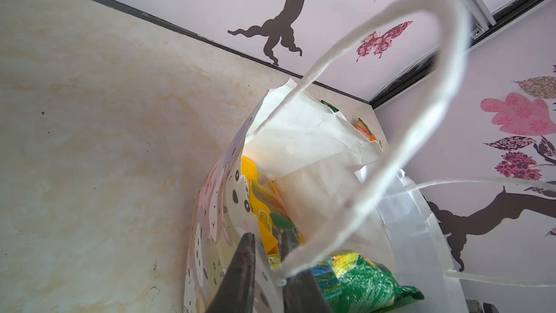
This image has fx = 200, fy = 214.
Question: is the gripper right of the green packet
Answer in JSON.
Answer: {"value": false}

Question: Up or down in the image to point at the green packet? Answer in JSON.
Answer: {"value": "down"}

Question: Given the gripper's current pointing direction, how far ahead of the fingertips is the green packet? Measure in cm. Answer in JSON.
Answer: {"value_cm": 3.0}

